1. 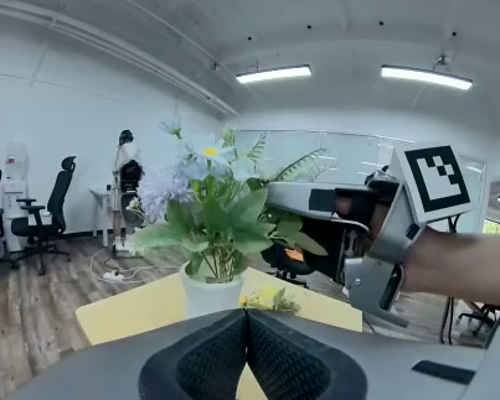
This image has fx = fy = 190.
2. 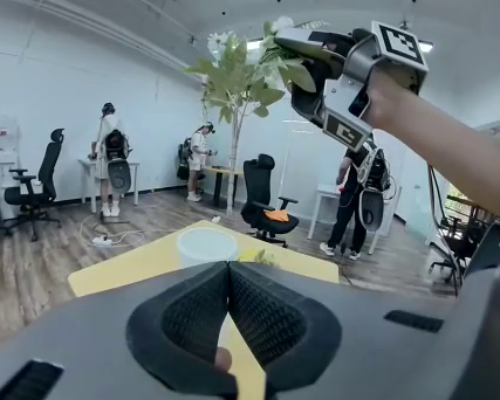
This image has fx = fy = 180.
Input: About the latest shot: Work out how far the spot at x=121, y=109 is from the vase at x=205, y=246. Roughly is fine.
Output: 3.8 m
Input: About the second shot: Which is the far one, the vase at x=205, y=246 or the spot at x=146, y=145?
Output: the spot at x=146, y=145
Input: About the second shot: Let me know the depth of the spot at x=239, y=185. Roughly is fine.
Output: 4.3 m
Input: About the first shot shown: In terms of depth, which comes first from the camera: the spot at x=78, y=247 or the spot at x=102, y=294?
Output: the spot at x=102, y=294
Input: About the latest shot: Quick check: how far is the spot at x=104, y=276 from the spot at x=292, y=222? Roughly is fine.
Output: 1.9 m
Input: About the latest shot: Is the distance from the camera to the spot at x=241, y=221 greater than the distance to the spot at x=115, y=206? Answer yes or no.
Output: yes
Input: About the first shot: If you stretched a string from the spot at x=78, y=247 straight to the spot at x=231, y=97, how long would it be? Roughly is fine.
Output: 4.9 m
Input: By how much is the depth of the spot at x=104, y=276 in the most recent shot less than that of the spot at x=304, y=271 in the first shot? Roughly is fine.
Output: 1.4 m
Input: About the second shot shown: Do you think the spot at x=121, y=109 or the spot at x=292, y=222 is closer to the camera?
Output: the spot at x=292, y=222
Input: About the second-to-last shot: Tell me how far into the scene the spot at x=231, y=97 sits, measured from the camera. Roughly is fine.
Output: 4.8 m
